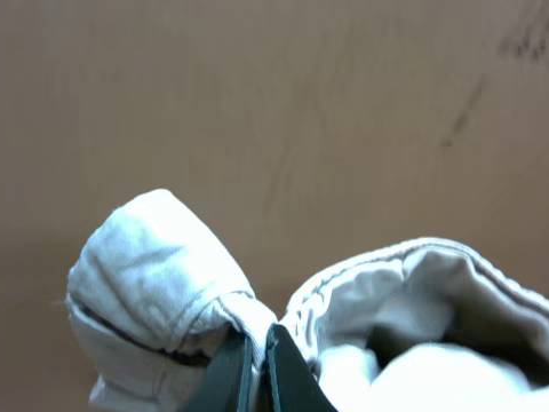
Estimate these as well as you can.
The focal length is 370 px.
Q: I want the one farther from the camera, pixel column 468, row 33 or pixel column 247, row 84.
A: Pixel column 468, row 33.
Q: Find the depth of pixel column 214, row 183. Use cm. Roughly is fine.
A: 32 centimeters.
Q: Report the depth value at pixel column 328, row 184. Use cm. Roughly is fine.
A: 37 centimeters.
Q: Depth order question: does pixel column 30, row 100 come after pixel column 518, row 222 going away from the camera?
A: No.
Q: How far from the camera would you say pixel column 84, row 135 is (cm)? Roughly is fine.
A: 25 centimeters.
